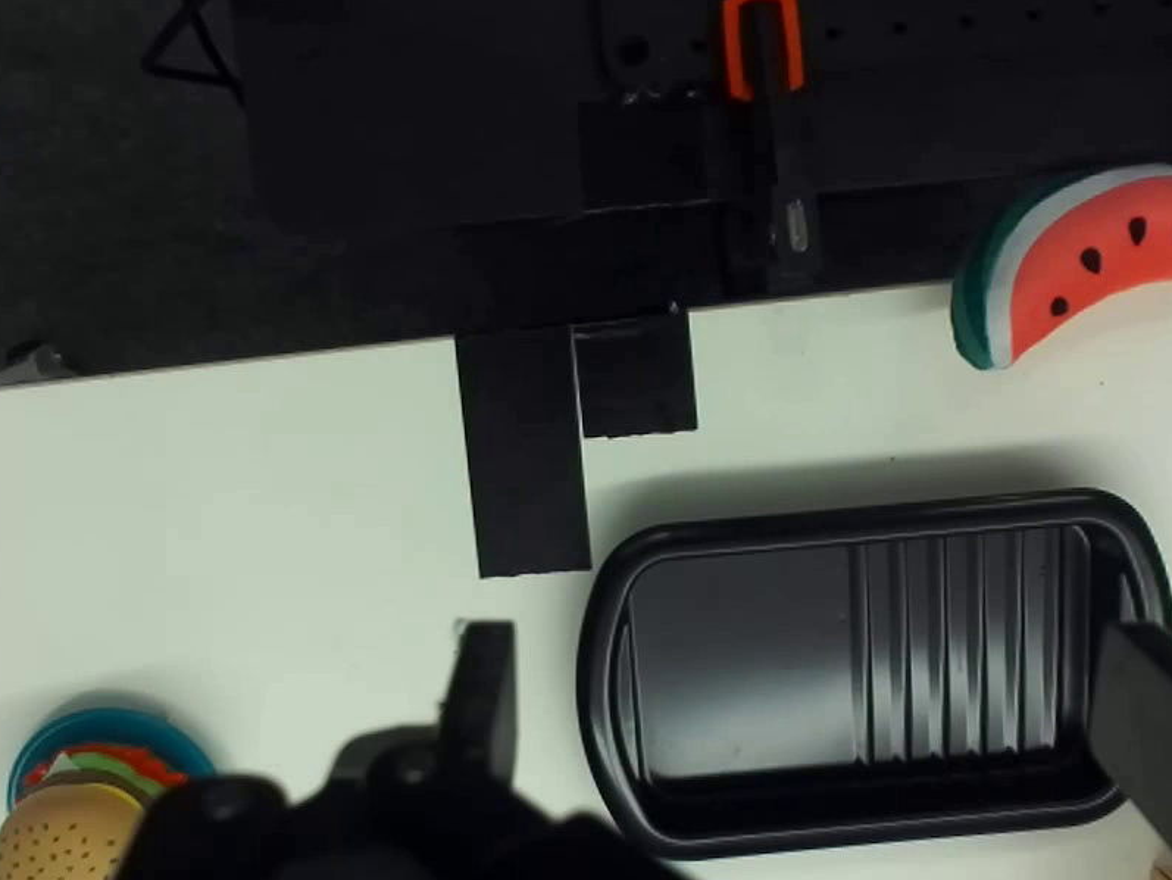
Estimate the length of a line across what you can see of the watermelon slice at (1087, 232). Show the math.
Actual size: about 4.7 cm
Edge pixels: (1067, 183), (1113, 296)
Size in the image = sqrt((1113 - 1067)^2 + (296 - 183)^2) = 122 px
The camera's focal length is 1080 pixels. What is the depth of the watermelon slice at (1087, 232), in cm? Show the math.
Distance = focal length * actual size / size in the image = 1080 * 4.7 / 122 = 41.6 cm
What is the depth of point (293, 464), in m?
0.47
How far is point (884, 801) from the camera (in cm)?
48.6
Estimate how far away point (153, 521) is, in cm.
47.3
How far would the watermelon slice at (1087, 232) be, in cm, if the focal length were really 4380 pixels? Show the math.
Distance = focal length * actual size / size in the image = 4380 * 4.7 / 122 = 168.7 cm
